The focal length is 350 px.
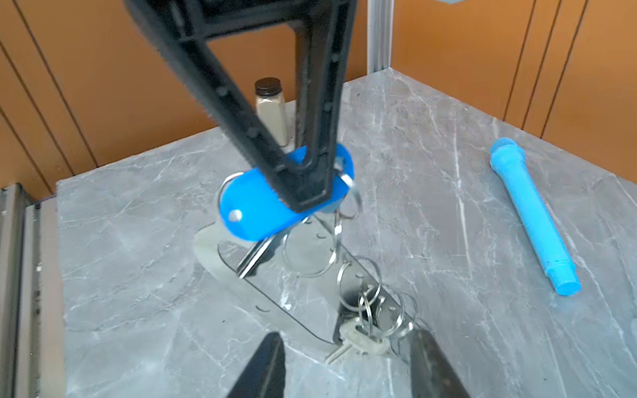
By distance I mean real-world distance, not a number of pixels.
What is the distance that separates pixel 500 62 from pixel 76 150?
0.743 metres

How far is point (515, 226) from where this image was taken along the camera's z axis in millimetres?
439

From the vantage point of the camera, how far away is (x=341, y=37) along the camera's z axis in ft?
0.341

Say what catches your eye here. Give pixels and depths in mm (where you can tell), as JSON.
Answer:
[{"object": "keys", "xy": [359, 338]}, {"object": "blue tag", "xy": [260, 204], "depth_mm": 121}, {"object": "blue tube", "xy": [533, 214], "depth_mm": 415}]

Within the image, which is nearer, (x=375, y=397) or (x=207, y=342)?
(x=375, y=397)

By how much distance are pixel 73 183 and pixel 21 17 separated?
0.228 m

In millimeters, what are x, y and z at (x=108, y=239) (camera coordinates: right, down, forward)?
(-267, 44, 483)

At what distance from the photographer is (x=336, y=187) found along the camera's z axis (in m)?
0.128

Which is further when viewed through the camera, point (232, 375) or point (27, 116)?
point (27, 116)

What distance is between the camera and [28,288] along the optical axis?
0.464 metres

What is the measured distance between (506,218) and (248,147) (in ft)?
1.447

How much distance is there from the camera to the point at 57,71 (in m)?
0.531

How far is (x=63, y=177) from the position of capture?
616mm

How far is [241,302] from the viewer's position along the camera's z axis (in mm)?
400

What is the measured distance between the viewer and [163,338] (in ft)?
1.249

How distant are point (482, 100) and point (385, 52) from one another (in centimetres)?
27.9

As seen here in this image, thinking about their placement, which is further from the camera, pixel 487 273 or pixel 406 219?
pixel 406 219

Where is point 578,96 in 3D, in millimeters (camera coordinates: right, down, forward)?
(407, -149, 492)
